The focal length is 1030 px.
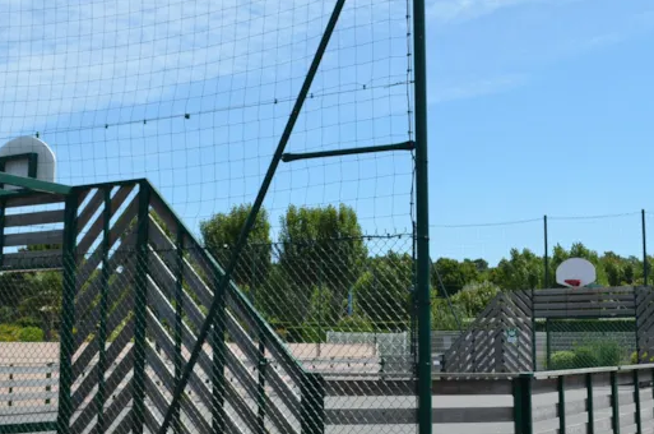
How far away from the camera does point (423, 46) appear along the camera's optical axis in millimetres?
7256

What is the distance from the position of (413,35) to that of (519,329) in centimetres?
2050

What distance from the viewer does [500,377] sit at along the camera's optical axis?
938cm

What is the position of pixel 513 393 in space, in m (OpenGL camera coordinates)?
(1.71, -1.62, -9.50)

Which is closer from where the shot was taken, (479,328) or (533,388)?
(533,388)

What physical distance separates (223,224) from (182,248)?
6.79 ft

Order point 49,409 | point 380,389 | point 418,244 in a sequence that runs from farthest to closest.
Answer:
1. point 49,409
2. point 380,389
3. point 418,244

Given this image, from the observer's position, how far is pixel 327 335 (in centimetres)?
1012

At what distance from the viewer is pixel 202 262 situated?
9.65 metres

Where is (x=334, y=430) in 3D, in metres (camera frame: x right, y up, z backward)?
(0.07, -1.81, -8.80)

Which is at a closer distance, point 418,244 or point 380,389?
point 418,244

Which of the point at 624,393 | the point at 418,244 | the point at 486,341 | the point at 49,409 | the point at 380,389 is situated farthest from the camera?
the point at 486,341

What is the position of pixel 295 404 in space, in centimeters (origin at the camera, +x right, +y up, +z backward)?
(-26, -156, -867)

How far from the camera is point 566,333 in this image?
39.3 m

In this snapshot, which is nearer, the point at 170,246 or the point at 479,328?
the point at 170,246

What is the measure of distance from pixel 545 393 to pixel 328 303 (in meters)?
2.42

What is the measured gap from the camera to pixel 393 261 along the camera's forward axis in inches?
323

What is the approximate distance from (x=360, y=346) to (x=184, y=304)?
8.30ft

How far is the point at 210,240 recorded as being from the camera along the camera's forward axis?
37.2ft

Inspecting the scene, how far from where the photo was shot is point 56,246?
10.4 meters

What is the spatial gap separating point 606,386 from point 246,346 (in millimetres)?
5100

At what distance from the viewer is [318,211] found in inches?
763

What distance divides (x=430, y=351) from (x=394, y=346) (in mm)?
3248
